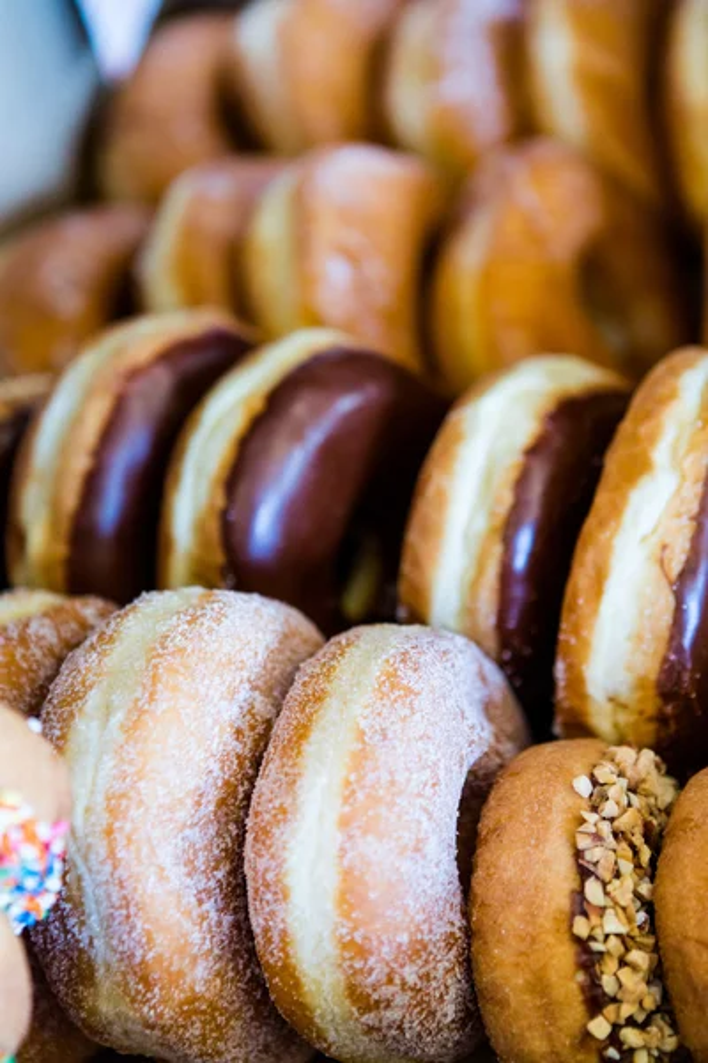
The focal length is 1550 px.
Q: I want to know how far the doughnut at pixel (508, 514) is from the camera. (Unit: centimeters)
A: 39.2 centimeters
